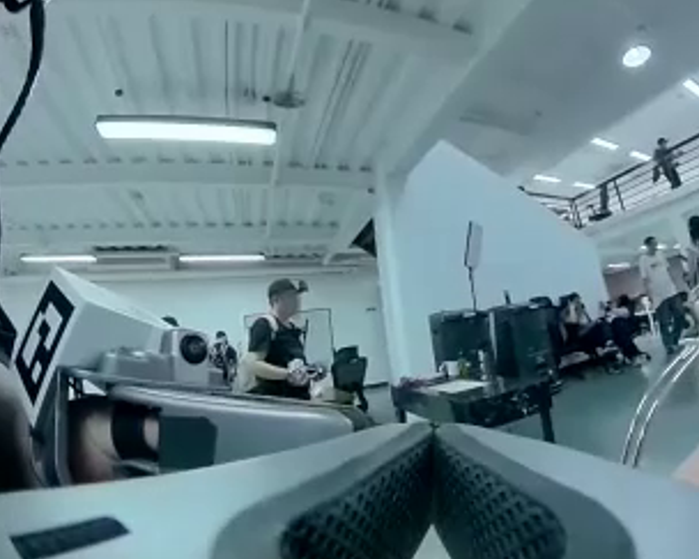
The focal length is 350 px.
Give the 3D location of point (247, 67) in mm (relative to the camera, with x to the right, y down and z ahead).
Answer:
(-664, -1241, 1927)

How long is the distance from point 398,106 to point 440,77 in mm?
465

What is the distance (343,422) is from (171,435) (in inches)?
2.41

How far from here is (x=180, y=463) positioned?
118 millimetres

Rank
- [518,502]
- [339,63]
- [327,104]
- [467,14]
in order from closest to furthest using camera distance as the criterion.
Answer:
[518,502]
[467,14]
[339,63]
[327,104]

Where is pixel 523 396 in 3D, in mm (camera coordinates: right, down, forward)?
(790, 569, 1452)

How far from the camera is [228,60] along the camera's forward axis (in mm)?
1858

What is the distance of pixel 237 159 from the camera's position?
2.945 metres

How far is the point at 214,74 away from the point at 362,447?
241.2 cm

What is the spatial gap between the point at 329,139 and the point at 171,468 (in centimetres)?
293.0

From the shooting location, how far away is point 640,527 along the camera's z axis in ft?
0.122

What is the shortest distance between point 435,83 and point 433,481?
238.3 cm

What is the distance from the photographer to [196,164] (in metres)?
2.931

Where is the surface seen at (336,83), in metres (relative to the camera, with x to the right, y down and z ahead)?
(-0.128, -1.264, 2.117)

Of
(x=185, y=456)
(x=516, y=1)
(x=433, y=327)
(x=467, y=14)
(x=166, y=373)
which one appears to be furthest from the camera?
(x=433, y=327)

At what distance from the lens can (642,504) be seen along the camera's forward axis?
42 mm

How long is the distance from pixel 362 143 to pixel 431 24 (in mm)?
1337

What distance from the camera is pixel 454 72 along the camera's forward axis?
182.0cm

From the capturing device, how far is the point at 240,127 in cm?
194.6

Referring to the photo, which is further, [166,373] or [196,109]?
[196,109]

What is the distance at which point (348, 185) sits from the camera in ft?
10.826

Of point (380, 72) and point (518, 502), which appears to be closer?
point (518, 502)

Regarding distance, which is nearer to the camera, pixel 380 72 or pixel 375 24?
pixel 375 24
